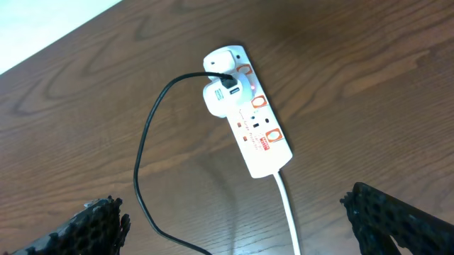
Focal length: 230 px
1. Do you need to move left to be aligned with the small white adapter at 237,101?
no
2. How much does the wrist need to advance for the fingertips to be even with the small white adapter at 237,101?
~23.5 cm
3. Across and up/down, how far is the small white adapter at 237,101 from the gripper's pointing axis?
right by 1.6 cm and down by 3.1 cm
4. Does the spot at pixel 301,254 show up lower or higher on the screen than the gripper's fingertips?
lower
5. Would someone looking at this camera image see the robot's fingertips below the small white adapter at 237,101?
yes
